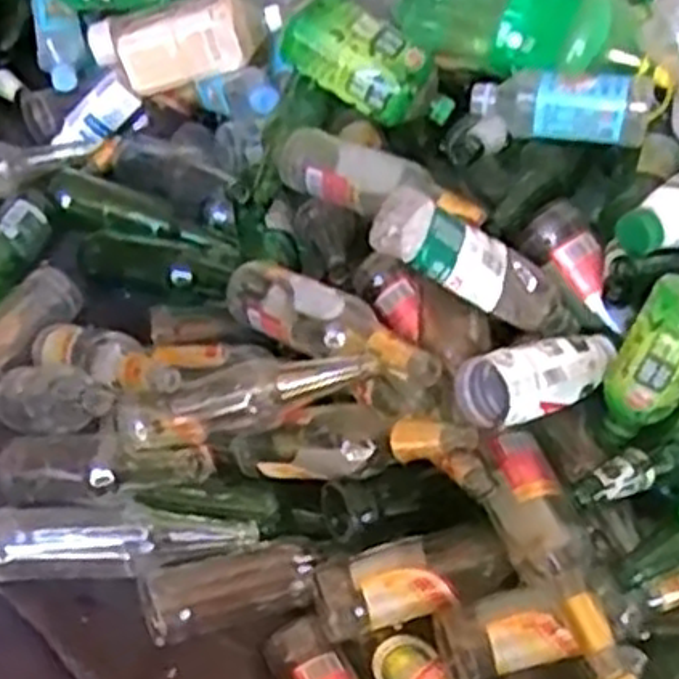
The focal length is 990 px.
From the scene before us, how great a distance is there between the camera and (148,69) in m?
1.258

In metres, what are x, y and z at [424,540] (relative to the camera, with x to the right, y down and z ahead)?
(0.078, 0.183, 0.893)

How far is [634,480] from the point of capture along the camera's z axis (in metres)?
0.847

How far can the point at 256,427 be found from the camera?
915 mm

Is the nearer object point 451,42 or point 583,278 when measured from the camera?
point 583,278

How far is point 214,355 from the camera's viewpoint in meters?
0.999

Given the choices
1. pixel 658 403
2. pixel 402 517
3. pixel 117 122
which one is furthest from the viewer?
pixel 117 122

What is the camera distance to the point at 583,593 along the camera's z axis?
786 millimetres

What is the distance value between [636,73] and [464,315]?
0.981 feet

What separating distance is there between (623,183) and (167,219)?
21.08 inches

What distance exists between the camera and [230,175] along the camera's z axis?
3.902 feet

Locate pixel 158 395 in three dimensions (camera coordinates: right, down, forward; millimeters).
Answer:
(-172, 53, 928)

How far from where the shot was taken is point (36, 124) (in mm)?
1328

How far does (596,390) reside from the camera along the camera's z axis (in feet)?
2.951

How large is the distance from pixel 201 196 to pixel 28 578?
52.2 centimetres

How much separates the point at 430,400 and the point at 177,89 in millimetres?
630

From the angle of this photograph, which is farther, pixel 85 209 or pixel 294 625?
pixel 85 209

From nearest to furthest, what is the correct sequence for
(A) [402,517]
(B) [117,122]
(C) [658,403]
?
(C) [658,403] → (A) [402,517] → (B) [117,122]

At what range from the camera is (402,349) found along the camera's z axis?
0.890 m

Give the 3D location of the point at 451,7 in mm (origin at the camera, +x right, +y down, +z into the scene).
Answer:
(126, -374, 1162)

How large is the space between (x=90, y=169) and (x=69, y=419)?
47.5 centimetres

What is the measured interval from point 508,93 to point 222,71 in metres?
0.416

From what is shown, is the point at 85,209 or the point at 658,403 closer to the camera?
the point at 658,403
